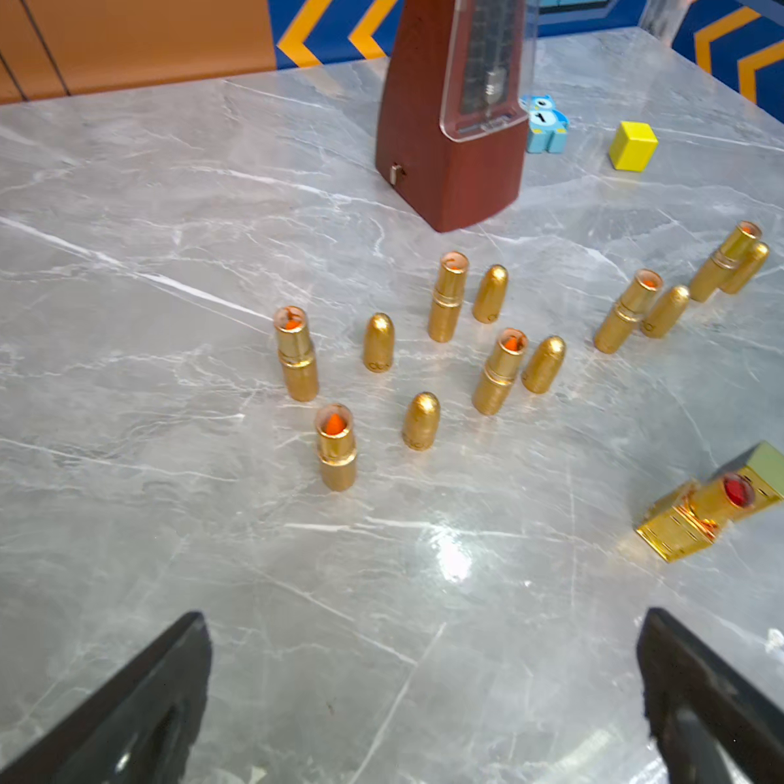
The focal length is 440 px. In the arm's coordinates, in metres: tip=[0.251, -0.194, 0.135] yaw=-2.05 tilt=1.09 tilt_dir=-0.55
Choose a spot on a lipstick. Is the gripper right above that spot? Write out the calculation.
Lipstick: pixel (696, 517)
Spot straight below the gripper: (390, 673)
Gap right in the image ≈ 0.140 m
Gap up in the image ≈ 0.057 m
Image right, in the arm's axes = (cos(yaw), sin(yaw)) = (cos(-2.05), sin(-2.05)) = (-0.461, -0.887)
Image up, in the arm's axes = (-sin(yaw), cos(yaw)) = (0.887, -0.461)
Move = gap right * image right + gap up * image up = 0.140 * (-0.461, -0.887) + 0.057 * (0.887, -0.461) = (-0.014, -0.150) m
New position = tip + move = (0.251, -0.194) + (-0.014, -0.150) = (0.237, -0.344) m
Distance to move = sqrt((-0.014)^2 + (-0.150)^2) = 0.151 m
Lined up (within 0.02 m)? 0.151 >= 0.02, so no
